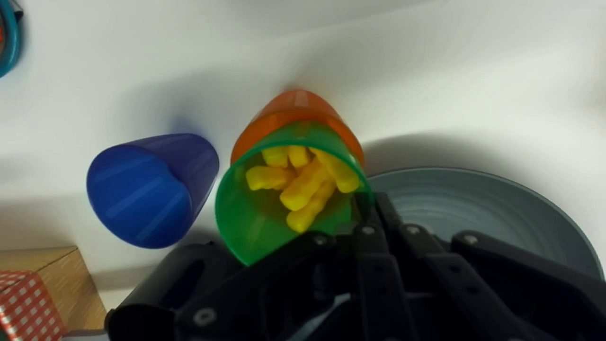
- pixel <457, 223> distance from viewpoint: 28.2 centimeters
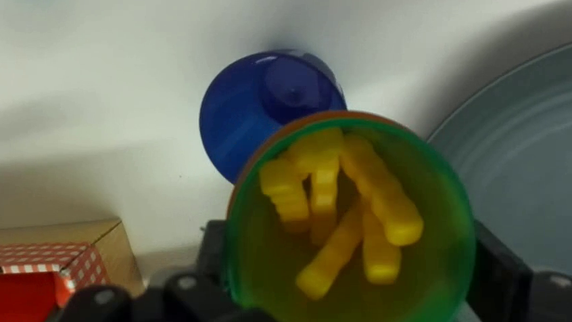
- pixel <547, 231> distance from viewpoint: 33.4 centimeters
